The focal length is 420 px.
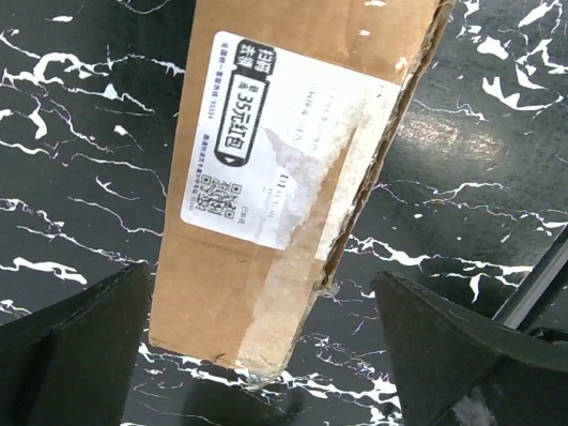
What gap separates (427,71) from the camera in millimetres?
205

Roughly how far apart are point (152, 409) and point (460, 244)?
29.4 centimetres

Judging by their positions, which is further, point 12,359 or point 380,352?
point 380,352

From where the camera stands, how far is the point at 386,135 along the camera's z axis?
14.8 centimetres

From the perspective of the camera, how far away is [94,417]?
10.0 centimetres

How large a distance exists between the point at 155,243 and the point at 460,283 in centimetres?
19.8

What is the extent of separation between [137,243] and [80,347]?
186 mm

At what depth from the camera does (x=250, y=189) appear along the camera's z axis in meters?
0.161

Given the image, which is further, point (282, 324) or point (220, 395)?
point (220, 395)

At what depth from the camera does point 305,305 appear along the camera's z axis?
0.190m

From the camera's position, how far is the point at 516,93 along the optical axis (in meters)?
0.208

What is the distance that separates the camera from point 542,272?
261mm

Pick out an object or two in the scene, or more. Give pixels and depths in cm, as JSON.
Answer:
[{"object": "box", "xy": [288, 143], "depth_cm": 15.0}]

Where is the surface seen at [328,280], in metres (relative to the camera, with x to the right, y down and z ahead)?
(0.020, 0.030, 0.184)

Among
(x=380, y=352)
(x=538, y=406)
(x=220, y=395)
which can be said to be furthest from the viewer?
(x=220, y=395)

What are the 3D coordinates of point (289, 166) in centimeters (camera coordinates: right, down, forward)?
(0.2, -1.7, 15.5)

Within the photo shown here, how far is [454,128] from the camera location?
0.717ft

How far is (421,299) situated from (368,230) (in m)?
0.144
